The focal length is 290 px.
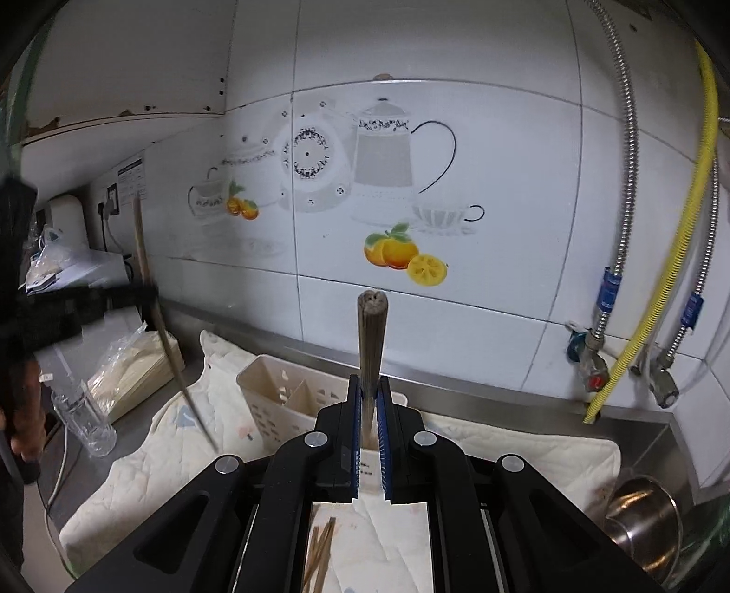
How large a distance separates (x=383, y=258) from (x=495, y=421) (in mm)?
264

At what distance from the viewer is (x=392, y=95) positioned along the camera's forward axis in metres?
0.251

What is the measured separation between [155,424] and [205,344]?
182 millimetres

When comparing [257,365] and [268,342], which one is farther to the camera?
[268,342]

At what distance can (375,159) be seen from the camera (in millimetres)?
288

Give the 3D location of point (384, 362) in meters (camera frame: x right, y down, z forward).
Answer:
(0.028, 0.093, 0.394)

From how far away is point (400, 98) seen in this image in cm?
24.9

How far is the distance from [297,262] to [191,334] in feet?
1.076

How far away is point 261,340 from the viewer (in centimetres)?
43.5

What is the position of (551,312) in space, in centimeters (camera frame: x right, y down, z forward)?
(21.5, 1.6, 28.0)

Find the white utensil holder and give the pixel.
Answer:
[277,400]

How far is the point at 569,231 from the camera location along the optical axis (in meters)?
0.239

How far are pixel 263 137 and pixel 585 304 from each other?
0.450 meters

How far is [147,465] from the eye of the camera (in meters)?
0.287

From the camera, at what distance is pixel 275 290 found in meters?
0.418

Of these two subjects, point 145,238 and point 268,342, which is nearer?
point 268,342

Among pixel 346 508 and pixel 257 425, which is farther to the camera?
pixel 257 425

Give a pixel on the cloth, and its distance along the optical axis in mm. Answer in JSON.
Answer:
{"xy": [547, 457], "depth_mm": 300}

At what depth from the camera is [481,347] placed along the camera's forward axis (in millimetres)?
331
